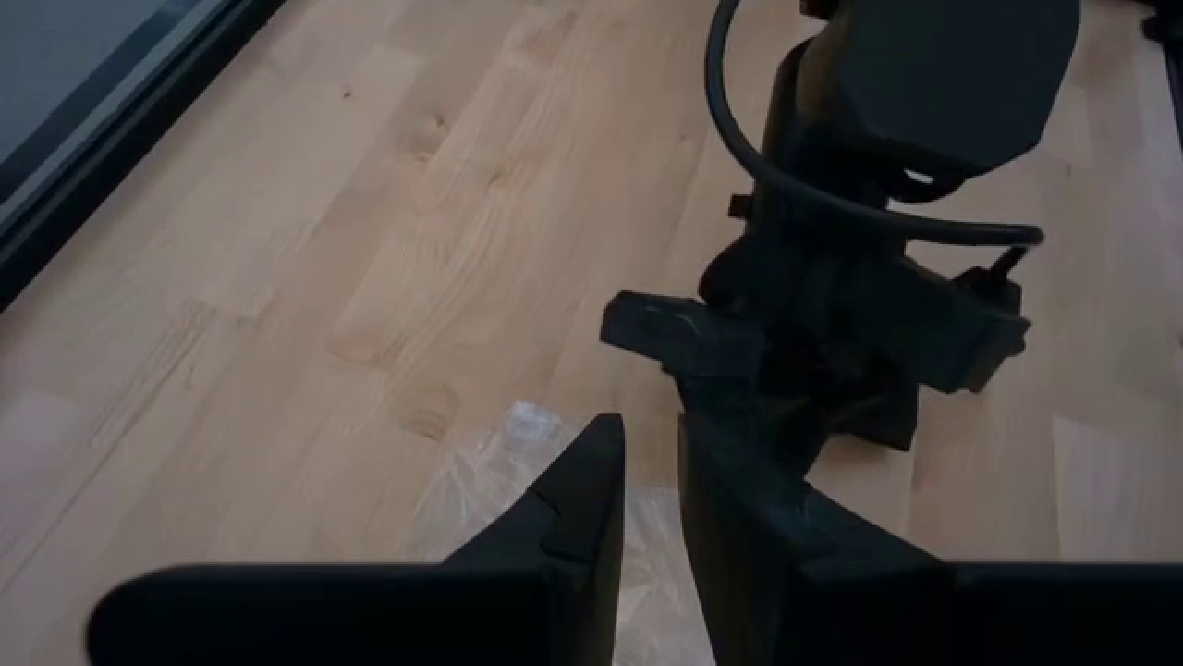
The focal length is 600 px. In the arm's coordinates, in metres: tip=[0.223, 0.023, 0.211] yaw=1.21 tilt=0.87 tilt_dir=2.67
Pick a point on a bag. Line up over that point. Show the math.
Bag: pixel (485, 485)
Where the gripper would land: (562, 589)
Gap right in the image ≈ -0.043 m
Gap up in the image ≈ 0.051 m
Image right, in the arm's axes = (cos(yaw), sin(yaw)) = (cos(1.21), sin(1.21)) = (0.353, 0.936)
Image up, in the arm's axes = (-sin(yaw), cos(yaw)) = (-0.936, 0.353)
Move = gap right × image right + gap up × image up = -0.043 × (0.353, 0.936) + 0.051 × (-0.936, 0.353) = (-0.063, -0.022) m
New position = tip + move = (0.223, 0.023) + (-0.063, -0.022) = (0.160, 0.001) m
Distance to move = √((-0.063)² + (-0.022)²) = 0.067 m
Already lined up (within 0.02 m)? 0.067 ≥ 0.02, so no
